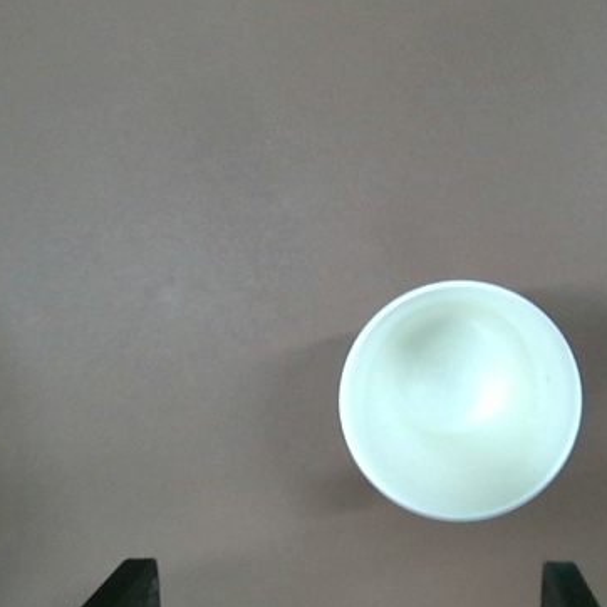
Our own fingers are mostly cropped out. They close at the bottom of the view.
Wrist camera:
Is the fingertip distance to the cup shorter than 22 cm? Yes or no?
yes
